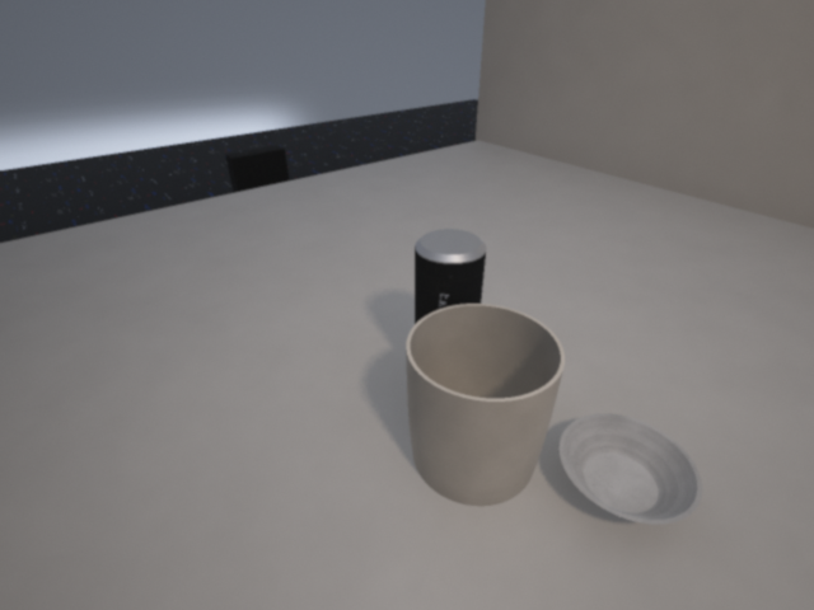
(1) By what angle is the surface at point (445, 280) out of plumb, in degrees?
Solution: 0
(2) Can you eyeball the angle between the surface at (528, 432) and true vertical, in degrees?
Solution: 1
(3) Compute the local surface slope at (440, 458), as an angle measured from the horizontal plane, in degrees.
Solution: 87
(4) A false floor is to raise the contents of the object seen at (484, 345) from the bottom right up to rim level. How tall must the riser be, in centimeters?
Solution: 9.2
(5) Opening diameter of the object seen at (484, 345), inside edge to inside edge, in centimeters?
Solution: 9.3
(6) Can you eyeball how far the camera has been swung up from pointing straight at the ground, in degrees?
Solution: 57
